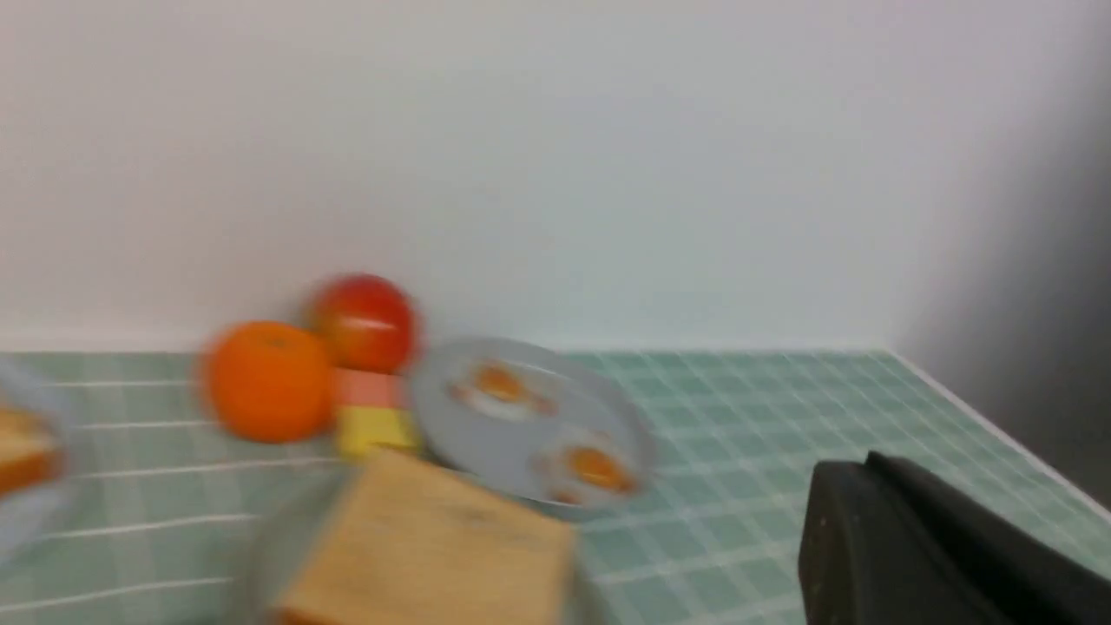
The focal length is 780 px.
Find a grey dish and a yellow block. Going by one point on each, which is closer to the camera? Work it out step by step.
Grey dish: pixel (503, 441), depth: about 52.0 cm
Yellow block: pixel (371, 426), depth: about 45.2 cm
Compare the depths: 45.2 < 52.0
Answer: yellow block
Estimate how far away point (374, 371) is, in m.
0.508
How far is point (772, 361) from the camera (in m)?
0.820
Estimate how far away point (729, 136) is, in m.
0.631
